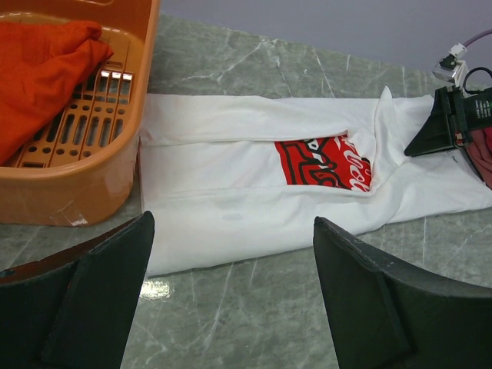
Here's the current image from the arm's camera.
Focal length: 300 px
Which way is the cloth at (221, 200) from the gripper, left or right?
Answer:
My answer: left.
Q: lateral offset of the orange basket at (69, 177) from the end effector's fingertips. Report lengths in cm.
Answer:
Should be 13 cm to the left.
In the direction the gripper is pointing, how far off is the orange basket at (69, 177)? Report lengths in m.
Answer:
About 0.06 m.
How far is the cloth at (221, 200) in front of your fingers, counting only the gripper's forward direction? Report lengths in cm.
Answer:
Still 17 cm.
